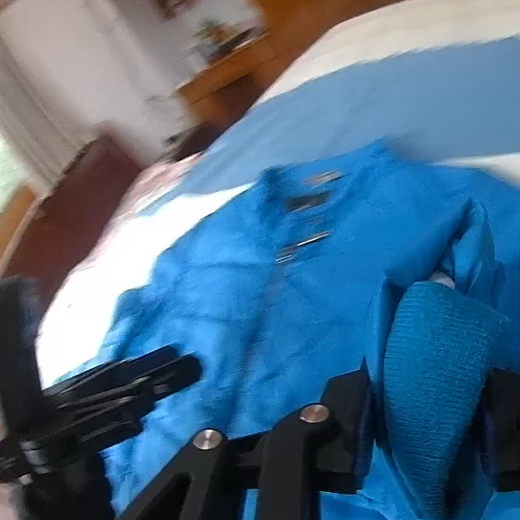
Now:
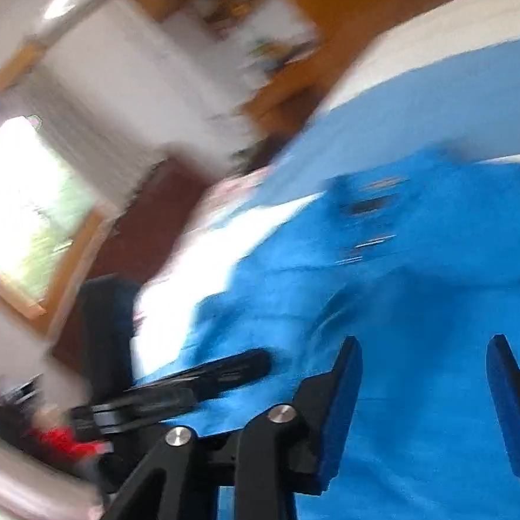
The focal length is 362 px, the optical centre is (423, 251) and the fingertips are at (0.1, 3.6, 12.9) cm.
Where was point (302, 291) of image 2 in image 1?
[227, 290]
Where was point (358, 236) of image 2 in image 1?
[291, 233]
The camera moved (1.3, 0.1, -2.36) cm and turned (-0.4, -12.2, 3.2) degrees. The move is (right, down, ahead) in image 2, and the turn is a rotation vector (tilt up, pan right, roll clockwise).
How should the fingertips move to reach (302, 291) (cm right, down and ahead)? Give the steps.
Match in image 1: (227, 290)
Lens distortion: too large to triangulate
Depth by eye ≈ 35.2 cm
Right of the camera ≈ -12.3 cm
Down from the camera ≈ 4.1 cm
From the fingertips = (right, down, depth) − fingertips = (-12.3, 4.1, 35.2) − (0.1, 3.6, 12.9) = (-12.4, 0.5, 22.3) cm
Between the fingers? no
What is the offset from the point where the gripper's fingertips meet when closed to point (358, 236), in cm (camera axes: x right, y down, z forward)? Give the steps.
Match in image 1: (291, 233)
Lens distortion: too large to triangulate
Depth by eye ≈ 36.2 cm
Right of the camera = (x − centre x) × depth ÷ focal length = (358 − 423) × 36.2 ÷ 362 = -6.5 cm
Down from the camera = (y − centre y) × depth ÷ focal length = (236 − 251) × 36.2 ÷ 362 = -1.5 cm
From the fingertips = (right, down, depth) − fingertips = (-6.5, -1.5, 36.2) − (0.1, 3.6, 12.9) = (-6.6, -5.1, 23.3) cm
Between the fingers? no
